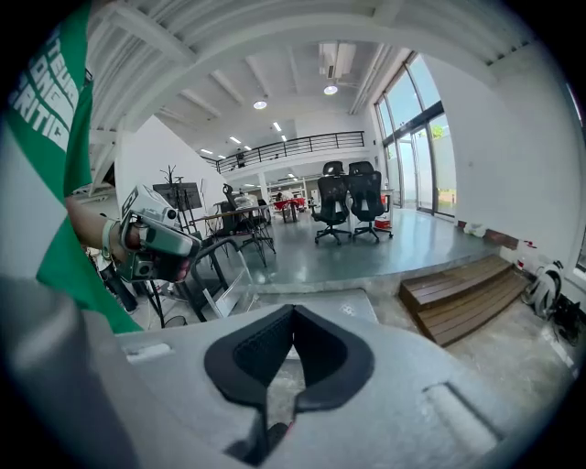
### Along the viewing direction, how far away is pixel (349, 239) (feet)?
7.0 ft

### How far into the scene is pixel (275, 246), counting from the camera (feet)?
7.8 ft

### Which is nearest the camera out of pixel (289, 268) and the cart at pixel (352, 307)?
The cart at pixel (352, 307)

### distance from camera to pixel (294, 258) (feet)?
5.9 ft

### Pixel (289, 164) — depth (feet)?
19.0 ft

